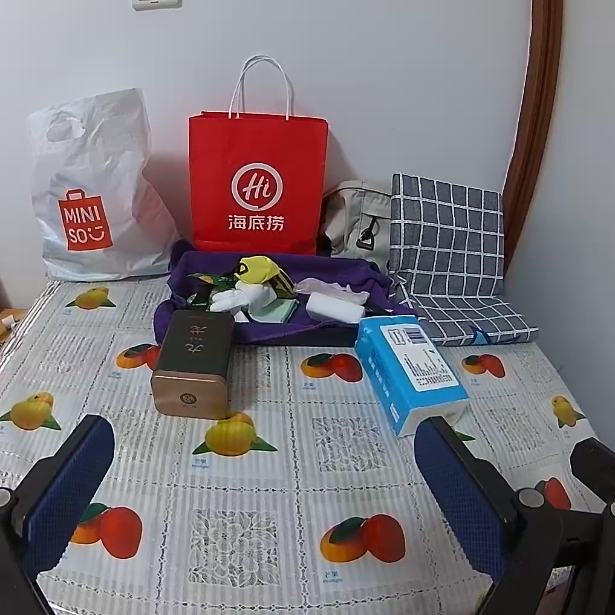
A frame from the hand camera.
Compared with panning right, does panning the camera left carry less or more chance of the dark tin near (193,363) blocking the middle of the view?
more

Scanned at equal distance, which of the dark tin near (193,363) or the white plastic bag near (92,197) would fill more pixels of a time-of-flight sensor's image?
the white plastic bag

